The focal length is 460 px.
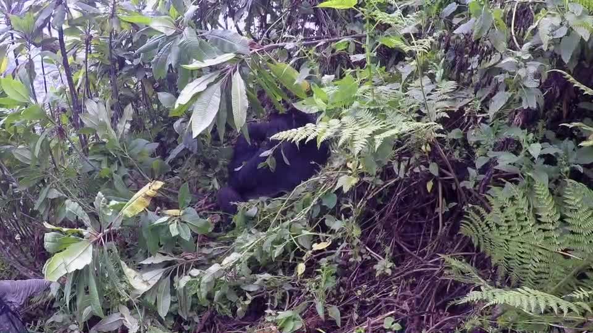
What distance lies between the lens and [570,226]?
882 millimetres

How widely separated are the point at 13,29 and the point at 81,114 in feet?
1.12

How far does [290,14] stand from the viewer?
188cm

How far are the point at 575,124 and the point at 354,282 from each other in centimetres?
66

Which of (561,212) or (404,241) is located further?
(404,241)

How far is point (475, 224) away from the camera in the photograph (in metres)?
1.05

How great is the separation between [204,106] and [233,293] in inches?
20.8

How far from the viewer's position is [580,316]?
2.69 ft

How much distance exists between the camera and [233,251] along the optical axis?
1.41 metres

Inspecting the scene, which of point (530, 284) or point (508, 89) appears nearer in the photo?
point (530, 284)

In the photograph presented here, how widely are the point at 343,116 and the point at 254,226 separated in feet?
1.97

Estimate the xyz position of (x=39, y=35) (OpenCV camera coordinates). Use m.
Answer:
(-0.88, -0.45, 1.60)

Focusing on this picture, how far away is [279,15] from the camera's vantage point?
1.94 metres

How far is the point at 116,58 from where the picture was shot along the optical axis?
5.71ft

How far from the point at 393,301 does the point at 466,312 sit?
0.59 feet

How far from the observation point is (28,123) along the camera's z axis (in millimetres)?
1591

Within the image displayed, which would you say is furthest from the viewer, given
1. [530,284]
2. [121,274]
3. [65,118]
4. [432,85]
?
[65,118]

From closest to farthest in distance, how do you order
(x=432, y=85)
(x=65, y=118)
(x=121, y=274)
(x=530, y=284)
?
(x=530, y=284) < (x=432, y=85) < (x=121, y=274) < (x=65, y=118)

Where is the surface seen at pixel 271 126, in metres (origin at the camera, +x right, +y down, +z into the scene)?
(-0.09, -0.14, 1.66)

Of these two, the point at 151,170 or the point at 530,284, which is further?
the point at 151,170

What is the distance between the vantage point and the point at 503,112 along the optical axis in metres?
1.15

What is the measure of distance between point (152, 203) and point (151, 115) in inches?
17.1

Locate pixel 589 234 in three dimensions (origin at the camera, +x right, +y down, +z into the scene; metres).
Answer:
(0.54, 0.12, 0.85)
